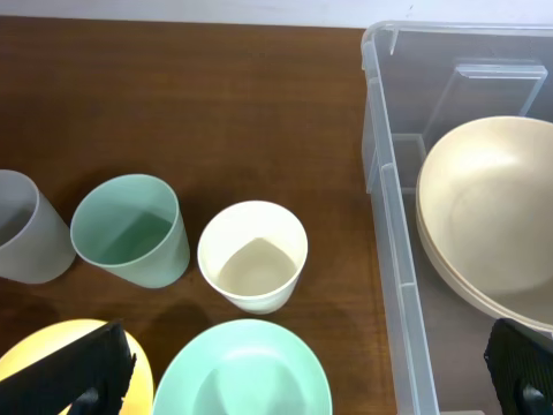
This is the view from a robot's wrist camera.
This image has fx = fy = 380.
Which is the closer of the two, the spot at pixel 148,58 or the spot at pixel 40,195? The spot at pixel 40,195.
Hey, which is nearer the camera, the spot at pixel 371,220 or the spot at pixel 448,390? The spot at pixel 448,390.
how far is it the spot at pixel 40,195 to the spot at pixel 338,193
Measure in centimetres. 25.9cm.
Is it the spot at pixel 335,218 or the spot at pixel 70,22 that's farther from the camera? The spot at pixel 70,22.
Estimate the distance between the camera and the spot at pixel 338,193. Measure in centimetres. 39.1cm.
